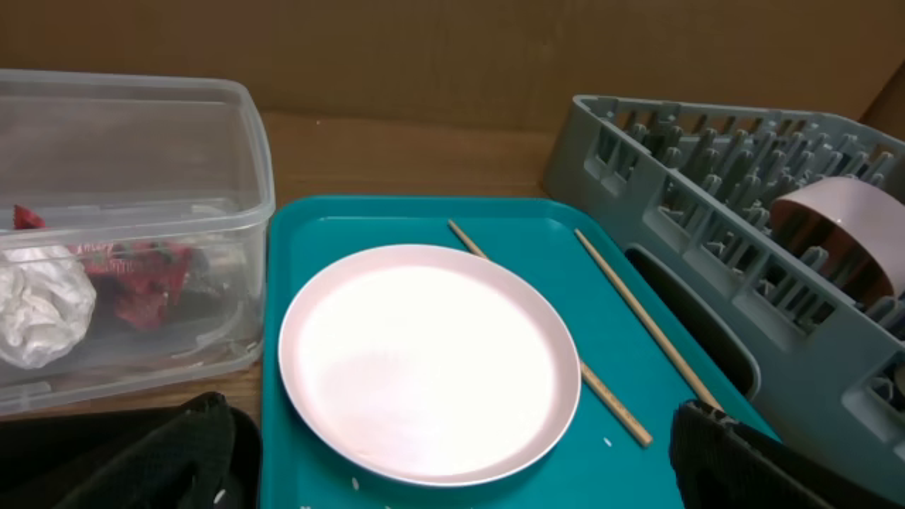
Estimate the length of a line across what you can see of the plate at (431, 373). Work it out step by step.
Physical size ≈ 18.0 cm
Opposite edges: (280, 365), (579, 365)
Apparent size = 579 − 280 = 299 px
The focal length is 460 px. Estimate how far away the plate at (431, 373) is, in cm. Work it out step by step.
Distance from the camera = focal length × physical size ÷ apparent size = 460 × 18.0 ÷ 299 = 27.7 cm
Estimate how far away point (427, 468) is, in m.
0.237
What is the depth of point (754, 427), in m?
0.294
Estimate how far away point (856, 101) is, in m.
0.769
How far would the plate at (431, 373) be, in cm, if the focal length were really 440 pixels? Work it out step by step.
Distance from the camera = focal length × physical size ÷ apparent size = 440 × 18.0 ÷ 299 = 26.5 cm
